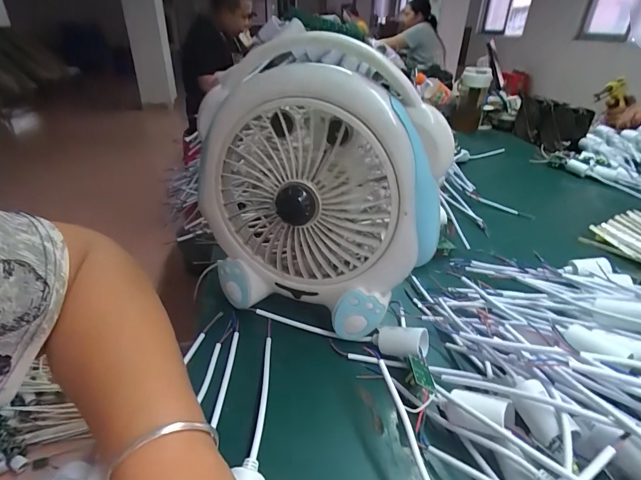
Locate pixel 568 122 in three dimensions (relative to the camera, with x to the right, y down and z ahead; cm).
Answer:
(61.2, -29.2, 91.2)

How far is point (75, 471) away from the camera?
0.782ft

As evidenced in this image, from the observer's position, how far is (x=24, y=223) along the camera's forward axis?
0.781 ft

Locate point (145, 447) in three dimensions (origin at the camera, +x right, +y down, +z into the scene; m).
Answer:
(-0.095, 0.113, 0.200)

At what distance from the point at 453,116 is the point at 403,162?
0.962 m

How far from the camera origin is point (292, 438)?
308 millimetres

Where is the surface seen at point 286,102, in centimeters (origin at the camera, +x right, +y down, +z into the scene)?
(-2.9, -12.1, 32.3)

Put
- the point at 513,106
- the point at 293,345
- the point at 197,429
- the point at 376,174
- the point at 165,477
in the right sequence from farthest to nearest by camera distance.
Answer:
the point at 513,106 > the point at 293,345 > the point at 376,174 > the point at 197,429 > the point at 165,477

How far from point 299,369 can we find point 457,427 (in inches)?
5.87

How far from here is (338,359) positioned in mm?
371

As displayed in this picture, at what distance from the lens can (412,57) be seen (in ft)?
7.938

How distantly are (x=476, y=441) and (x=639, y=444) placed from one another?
98mm

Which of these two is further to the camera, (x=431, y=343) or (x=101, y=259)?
(x=431, y=343)

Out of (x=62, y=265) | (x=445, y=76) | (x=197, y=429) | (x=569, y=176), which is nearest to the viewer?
(x=197, y=429)

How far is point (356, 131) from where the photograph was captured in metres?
0.318

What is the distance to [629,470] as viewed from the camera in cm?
22.9

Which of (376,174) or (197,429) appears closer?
(197,429)

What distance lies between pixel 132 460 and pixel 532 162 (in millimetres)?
963

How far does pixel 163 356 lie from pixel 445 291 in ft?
1.119

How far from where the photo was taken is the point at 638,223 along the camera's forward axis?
57.5 cm

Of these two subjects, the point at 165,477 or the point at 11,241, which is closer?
the point at 165,477

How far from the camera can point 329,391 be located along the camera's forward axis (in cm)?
34.2

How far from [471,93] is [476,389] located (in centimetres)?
98.1
